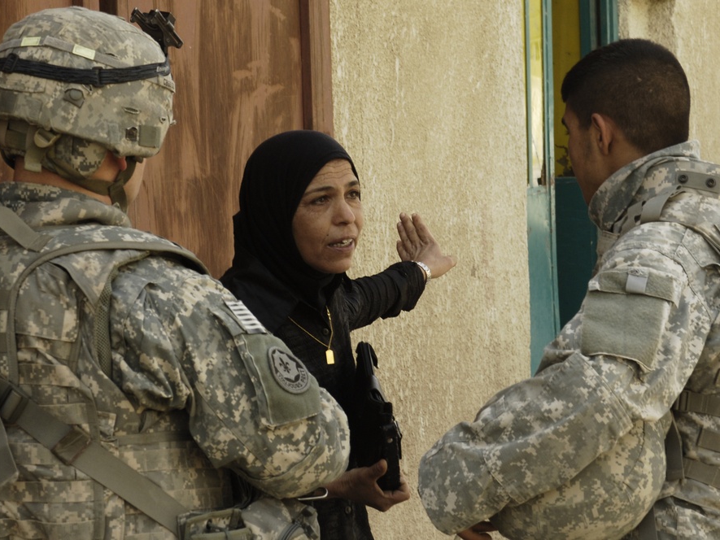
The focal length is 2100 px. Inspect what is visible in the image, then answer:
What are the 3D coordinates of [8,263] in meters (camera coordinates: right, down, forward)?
(-0.65, -0.01, 3.86)

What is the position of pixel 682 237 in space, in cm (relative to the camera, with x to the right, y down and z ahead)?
(77, -8, 500)

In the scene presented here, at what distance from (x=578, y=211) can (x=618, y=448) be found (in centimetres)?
881

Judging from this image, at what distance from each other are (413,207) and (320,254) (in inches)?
136

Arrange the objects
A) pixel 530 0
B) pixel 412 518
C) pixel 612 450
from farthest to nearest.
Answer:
pixel 530 0
pixel 412 518
pixel 612 450

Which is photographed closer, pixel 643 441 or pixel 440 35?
pixel 643 441

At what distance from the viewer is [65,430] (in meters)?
3.84

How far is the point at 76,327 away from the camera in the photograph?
3.84m

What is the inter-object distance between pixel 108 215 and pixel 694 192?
5.76 ft

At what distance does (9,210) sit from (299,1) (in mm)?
3940

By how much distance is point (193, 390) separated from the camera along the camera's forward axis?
392 centimetres

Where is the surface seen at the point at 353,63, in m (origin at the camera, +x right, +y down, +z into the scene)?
(-0.03, -0.82, 8.34)

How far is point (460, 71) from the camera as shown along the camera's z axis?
9905 millimetres

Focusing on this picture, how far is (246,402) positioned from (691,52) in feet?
37.6

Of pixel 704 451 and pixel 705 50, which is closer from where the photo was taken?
pixel 704 451

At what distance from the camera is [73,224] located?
13.2 feet

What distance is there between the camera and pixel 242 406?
3.92 metres

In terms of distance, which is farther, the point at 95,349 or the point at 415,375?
the point at 415,375

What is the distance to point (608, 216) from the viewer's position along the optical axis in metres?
5.57

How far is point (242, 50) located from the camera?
23.7 ft

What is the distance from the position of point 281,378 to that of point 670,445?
1.42 m

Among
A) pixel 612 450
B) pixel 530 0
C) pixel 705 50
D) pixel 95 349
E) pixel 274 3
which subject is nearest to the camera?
pixel 95 349

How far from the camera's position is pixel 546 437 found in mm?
4846
